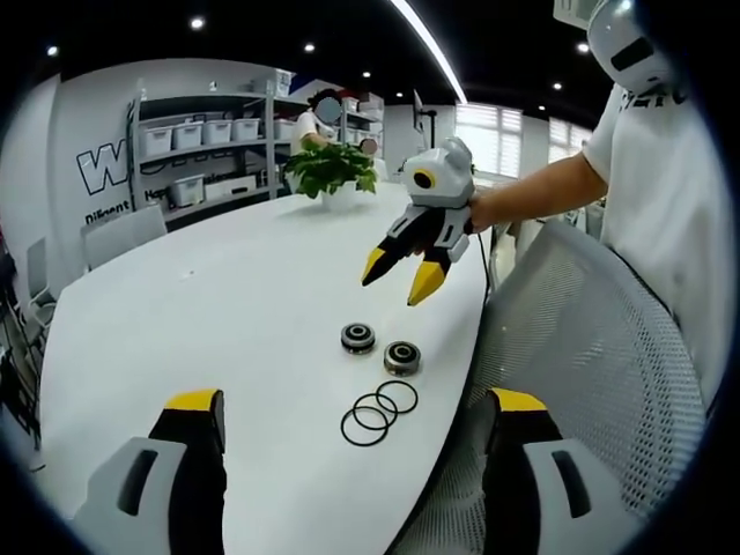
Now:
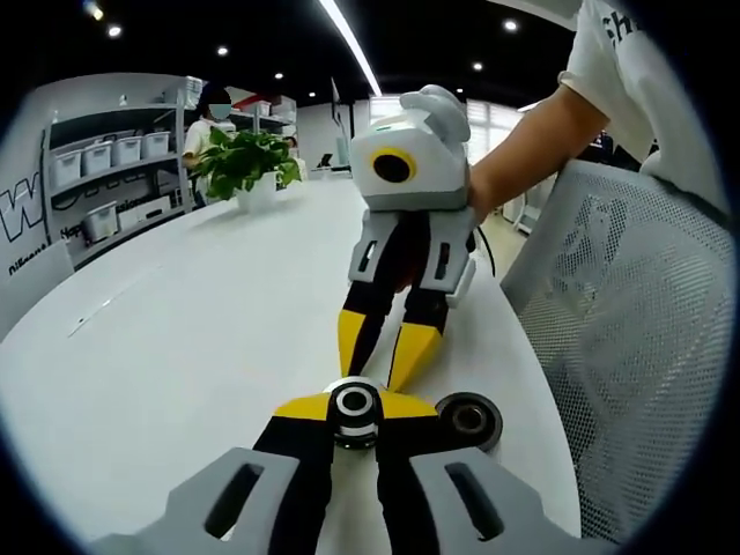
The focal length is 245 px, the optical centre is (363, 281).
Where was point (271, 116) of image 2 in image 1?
[358, 112]
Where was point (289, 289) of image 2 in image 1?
[347, 277]
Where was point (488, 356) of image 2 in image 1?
[441, 336]
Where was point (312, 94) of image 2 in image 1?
[400, 94]
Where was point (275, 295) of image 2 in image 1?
[338, 279]
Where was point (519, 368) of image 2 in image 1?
[456, 347]
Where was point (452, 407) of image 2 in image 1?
[395, 345]
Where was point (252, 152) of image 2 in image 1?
[337, 163]
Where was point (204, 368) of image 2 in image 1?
[290, 308]
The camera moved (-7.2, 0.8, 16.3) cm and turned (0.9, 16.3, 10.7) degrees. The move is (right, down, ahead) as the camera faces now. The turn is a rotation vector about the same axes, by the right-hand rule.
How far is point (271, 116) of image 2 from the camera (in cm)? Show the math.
Match in image 1: (358, 112)
Lens distortion: too large to triangulate
Depth ≈ 307.2 cm
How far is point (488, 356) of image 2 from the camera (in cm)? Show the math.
Match in image 1: (441, 336)
Lens distortion: too large to triangulate
Depth ≈ 16.8 cm
